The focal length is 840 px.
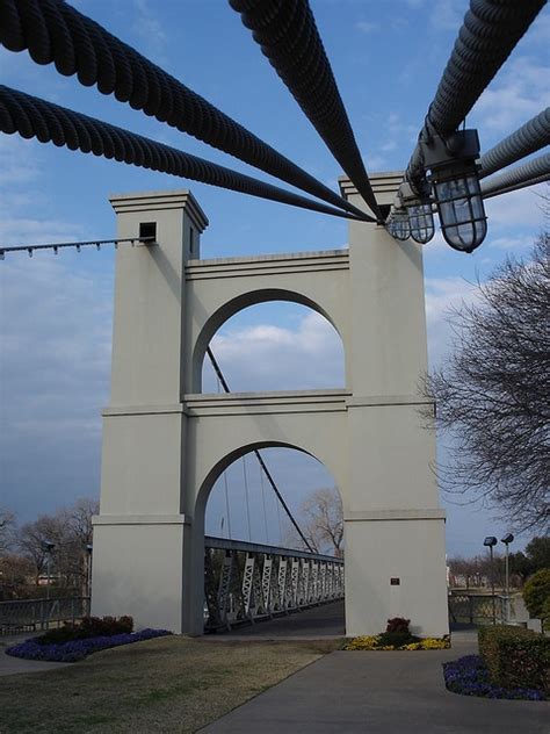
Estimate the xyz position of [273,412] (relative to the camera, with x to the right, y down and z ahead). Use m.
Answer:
(-0.04, 1.13, 20.69)

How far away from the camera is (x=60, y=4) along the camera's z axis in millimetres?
3625

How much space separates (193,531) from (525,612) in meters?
9.52

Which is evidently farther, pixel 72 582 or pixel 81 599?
pixel 72 582

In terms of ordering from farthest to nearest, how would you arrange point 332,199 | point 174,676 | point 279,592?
point 279,592 → point 174,676 → point 332,199

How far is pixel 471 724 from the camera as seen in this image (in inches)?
356

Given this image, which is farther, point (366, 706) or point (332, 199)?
point (366, 706)

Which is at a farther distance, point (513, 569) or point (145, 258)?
point (513, 569)

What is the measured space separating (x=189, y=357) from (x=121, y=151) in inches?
634

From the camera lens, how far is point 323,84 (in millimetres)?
4281

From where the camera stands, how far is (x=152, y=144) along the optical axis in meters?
5.84

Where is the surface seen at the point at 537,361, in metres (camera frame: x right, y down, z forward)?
(3.54, -0.07, 11.34)

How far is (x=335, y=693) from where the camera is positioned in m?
11.2

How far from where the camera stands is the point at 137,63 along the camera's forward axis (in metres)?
4.02

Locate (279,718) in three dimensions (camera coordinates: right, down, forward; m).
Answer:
(0.05, 3.91, 9.38)

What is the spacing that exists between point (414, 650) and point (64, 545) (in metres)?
47.1

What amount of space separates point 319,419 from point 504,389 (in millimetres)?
8851

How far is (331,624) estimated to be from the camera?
25.6 metres

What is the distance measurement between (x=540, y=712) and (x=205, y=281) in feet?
47.3

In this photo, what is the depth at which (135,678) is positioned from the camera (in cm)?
1253

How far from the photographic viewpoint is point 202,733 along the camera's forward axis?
8.55 m

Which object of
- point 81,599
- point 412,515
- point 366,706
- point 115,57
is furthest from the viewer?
point 81,599

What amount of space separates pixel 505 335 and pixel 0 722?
8.14 meters
